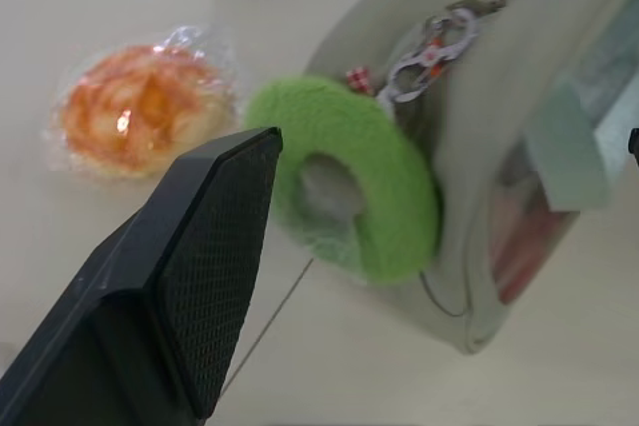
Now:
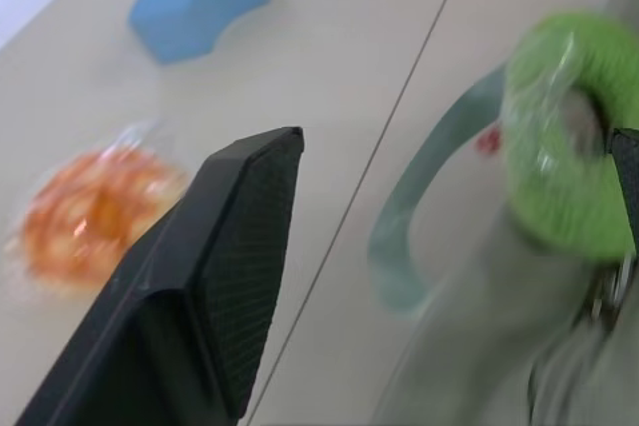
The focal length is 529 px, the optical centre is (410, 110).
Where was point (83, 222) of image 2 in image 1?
[128, 106]
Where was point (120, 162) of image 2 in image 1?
[172, 55]
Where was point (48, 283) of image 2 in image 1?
[83, 161]
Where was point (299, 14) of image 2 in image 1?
out of view
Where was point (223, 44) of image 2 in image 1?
out of view
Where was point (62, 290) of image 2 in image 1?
[94, 170]
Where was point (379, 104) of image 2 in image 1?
hidden
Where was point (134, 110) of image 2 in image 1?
[186, 16]
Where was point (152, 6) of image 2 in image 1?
out of view
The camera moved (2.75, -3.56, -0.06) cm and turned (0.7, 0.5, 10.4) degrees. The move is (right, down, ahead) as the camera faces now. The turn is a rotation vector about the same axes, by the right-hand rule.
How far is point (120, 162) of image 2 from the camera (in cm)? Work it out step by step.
Same point in image 1: (172, 55)
Lens distortion: small
Corrected for the turn = (172, 55) rotated by (-0.7, -0.5, -10.4) degrees = (161, 106)
Shift in y = 106 - 162 = -56 px
Pixels from centre = 106 - 110 = -4 px
Depth = (focal length * move down - pixels from centre * move ahead) / shift = (529 * (-3.56) - (-4) * (-0.06)) / (-56) = (-1883.24 - 0.24) / (-56) = -1883.48 / (-56) = 33.6 cm
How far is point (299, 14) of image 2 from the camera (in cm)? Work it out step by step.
Same point in image 1: out of view, so can't triangulate
Estimated depth ≈ 45.7 cm
